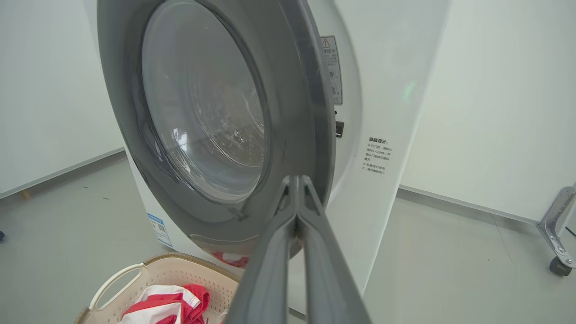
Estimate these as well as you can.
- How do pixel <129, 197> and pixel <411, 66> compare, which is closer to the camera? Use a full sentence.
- Weighing pixel <129, 197> against pixel <411, 66> for camera distance, the nearer is pixel <411, 66>.
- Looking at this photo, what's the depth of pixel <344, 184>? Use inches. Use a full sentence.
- The distance between the lens and pixel <344, 184> is 12 in.
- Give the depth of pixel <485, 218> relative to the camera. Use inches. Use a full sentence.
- The estimated depth of pixel <485, 218> from the camera is 33 in.
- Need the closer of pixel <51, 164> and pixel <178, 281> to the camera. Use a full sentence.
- Between pixel <51, 164> and pixel <178, 281>, the one that comes first in depth is pixel <178, 281>.
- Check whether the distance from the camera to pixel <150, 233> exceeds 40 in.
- no
